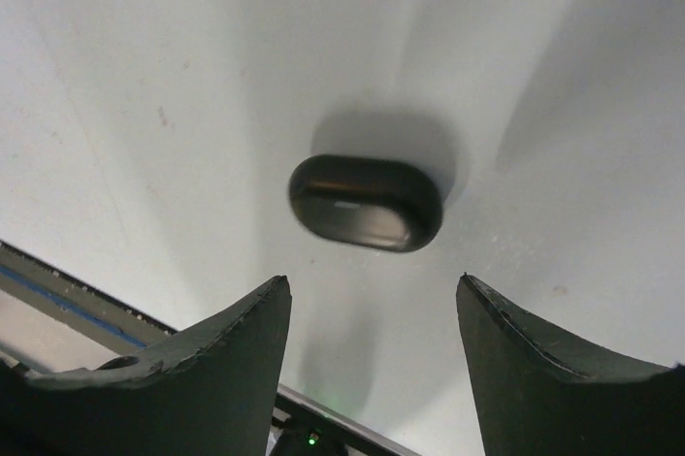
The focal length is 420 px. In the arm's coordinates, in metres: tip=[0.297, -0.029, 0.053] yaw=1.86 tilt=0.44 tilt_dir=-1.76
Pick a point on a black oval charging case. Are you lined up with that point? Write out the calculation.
Black oval charging case: pixel (367, 203)
Spot straight below the gripper: (394, 246)
Offset right in the picture ≈ -0.012 m
Offset up in the picture ≈ 0.017 m
Picture right, in the arm's axes = (cos(yaw), sin(yaw)) = (cos(1.86), sin(1.86)) = (-0.285, 0.958)
Picture up, in the arm's axes = (-sin(yaw), cos(yaw)) = (-0.958, -0.285)
Move = offset right * picture right + offset up * picture up = -0.012 * (-0.285, 0.958) + 0.017 * (-0.958, -0.285) = (-0.013, -0.016) m
New position = tip + move = (0.297, -0.029) + (-0.013, -0.016) = (0.284, -0.045) m
Length of the move = sqrt((-0.013)^2 + (-0.016)^2) = 0.021 m
Lined up (within 0.02 m)? 0.021 >= 0.02, so no
